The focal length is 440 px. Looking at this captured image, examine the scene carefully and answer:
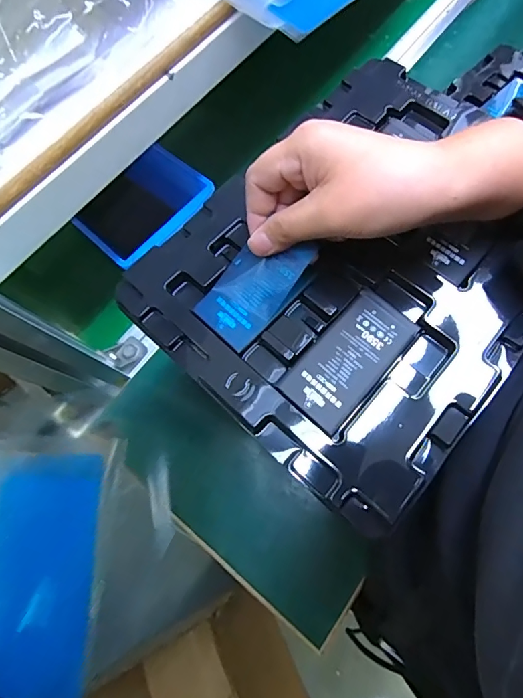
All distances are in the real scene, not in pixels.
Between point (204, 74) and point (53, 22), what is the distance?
12.3cm

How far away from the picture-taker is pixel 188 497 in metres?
0.464

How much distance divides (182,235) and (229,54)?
0.187 meters

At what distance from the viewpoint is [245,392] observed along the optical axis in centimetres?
25.9

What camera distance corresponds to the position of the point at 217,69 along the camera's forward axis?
1.177 feet

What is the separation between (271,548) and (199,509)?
78mm

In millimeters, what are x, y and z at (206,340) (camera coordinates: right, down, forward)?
(-32, -7, 272)

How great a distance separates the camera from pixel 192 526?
44.7cm

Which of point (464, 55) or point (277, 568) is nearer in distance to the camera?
point (277, 568)

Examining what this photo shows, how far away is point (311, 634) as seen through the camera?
401mm

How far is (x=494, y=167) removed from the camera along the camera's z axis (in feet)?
0.673

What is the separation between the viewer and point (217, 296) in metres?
0.284

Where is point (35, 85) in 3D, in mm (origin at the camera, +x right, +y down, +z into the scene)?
(-147, -174, 286)

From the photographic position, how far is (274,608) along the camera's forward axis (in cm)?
41.2

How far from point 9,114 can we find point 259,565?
410mm

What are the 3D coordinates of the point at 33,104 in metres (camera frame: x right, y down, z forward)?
(-0.148, -0.162, 0.288)

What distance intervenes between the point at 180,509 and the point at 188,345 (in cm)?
23.8

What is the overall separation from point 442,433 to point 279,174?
170 millimetres

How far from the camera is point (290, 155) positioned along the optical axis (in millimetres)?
225

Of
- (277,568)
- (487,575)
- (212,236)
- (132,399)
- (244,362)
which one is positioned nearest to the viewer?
(487,575)

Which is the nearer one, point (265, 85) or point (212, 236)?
point (212, 236)

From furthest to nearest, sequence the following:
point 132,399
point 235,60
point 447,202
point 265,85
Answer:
point 265,85 → point 132,399 → point 235,60 → point 447,202

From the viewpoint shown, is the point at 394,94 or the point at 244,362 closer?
the point at 244,362
